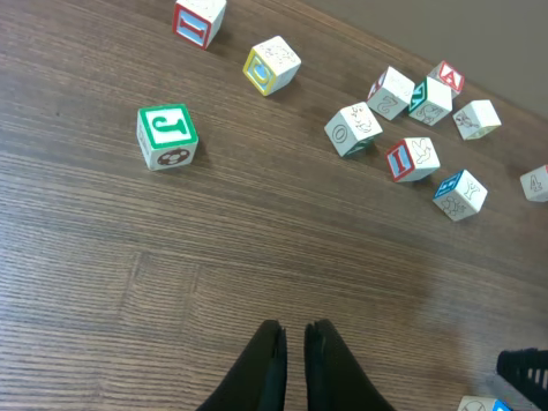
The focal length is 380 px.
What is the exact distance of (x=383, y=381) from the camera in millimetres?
257

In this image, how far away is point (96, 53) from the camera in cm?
27.3

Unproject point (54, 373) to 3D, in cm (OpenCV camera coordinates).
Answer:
(-11.2, 8.6, 19.9)

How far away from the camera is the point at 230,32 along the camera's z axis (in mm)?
325

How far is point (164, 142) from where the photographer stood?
23.4 cm

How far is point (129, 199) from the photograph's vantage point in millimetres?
244

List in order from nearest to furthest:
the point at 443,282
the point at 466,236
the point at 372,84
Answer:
the point at 443,282 < the point at 466,236 < the point at 372,84

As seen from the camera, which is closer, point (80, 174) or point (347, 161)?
point (80, 174)

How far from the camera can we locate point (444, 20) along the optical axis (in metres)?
0.37

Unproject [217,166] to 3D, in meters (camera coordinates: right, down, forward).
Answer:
(-0.040, -0.028, 0.273)

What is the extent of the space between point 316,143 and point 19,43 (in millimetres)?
218

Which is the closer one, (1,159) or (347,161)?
(1,159)

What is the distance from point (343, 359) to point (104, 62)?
27.5cm

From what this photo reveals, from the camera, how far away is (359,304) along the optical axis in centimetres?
27.2

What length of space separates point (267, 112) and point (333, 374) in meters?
0.27

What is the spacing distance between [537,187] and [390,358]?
0.26 meters

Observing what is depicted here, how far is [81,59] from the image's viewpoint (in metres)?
0.27

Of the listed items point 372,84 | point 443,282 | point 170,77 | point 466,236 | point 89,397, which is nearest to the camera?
point 89,397

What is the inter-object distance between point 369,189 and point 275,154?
8.7cm

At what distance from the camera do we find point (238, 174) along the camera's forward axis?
27.7 cm

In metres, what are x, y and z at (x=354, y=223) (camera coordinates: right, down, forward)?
(0.065, 0.014, 0.297)

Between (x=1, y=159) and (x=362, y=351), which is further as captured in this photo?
(x=362, y=351)

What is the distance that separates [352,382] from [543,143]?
50.8cm
